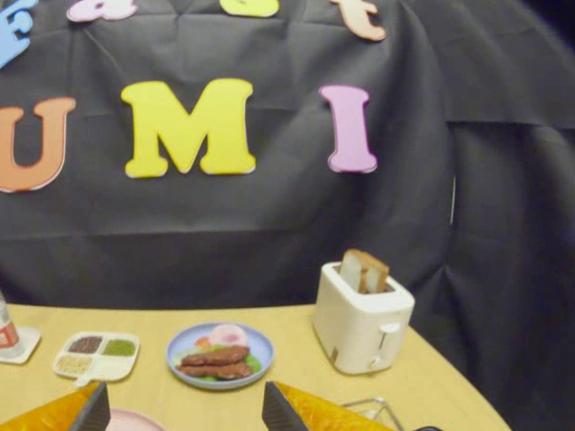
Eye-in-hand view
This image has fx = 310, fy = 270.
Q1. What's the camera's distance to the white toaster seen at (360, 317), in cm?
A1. 46.6 cm

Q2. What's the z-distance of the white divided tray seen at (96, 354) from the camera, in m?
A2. 0.431 m

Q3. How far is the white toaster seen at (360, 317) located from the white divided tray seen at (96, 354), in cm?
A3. 48.2 cm

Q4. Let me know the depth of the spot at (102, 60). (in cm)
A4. 65.7 cm

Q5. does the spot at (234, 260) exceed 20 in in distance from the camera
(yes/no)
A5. yes

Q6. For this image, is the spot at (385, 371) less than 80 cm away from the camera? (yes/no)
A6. yes

